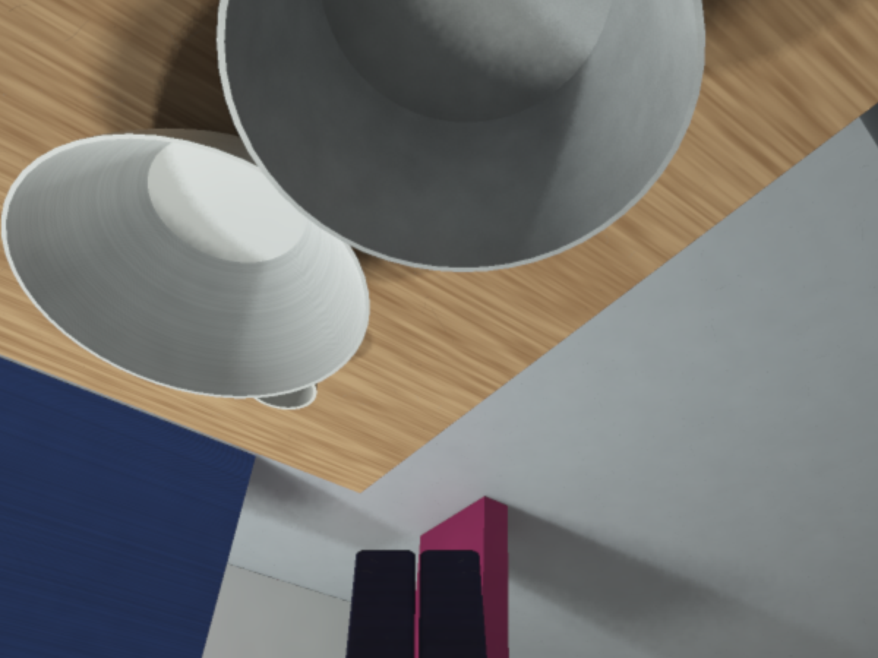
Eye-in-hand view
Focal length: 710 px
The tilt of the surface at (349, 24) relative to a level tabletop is 0°.
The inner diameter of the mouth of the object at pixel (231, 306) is 0.171 m.
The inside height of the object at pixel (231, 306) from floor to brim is 0.069 m.
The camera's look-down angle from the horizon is 43°.
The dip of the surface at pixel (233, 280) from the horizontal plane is 56°.
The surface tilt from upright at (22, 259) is 24°.
